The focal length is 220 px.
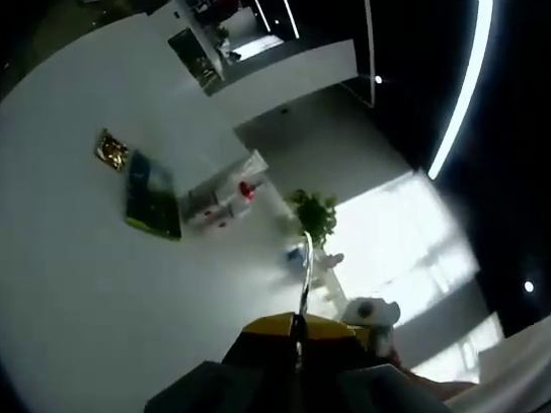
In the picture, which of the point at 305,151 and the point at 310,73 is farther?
the point at 305,151

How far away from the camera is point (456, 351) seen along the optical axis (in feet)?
5.051

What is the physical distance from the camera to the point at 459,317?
171.2 centimetres

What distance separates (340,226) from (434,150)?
73.14 inches

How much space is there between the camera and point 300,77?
2.513 m

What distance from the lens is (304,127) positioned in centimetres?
328.9

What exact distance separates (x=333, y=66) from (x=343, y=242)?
7.903ft

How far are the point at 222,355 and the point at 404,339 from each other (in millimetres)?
2645

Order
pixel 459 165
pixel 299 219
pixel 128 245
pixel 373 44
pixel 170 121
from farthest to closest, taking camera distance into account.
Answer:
pixel 459 165
pixel 373 44
pixel 299 219
pixel 170 121
pixel 128 245

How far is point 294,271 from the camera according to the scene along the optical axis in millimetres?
1042

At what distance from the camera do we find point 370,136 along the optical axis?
2.926 metres

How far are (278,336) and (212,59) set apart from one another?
8.773 feet

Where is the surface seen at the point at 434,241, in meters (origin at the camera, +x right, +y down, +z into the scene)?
(2.013, 0.432, 2.168)

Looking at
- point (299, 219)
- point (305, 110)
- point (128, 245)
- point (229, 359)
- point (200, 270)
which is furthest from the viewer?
point (305, 110)

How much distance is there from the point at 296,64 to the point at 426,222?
8.811 ft

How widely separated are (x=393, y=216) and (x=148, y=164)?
273.7 cm

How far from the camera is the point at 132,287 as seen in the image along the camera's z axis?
0.672 ft

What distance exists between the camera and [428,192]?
238.7cm

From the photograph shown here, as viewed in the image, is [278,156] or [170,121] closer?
[170,121]

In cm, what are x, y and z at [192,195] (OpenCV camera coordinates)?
(-15.8, -2.1, 38.9)

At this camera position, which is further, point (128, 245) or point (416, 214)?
point (416, 214)

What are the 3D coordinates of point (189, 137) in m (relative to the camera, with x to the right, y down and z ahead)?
(-0.259, -0.207, 0.582)

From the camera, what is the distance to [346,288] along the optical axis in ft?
7.595
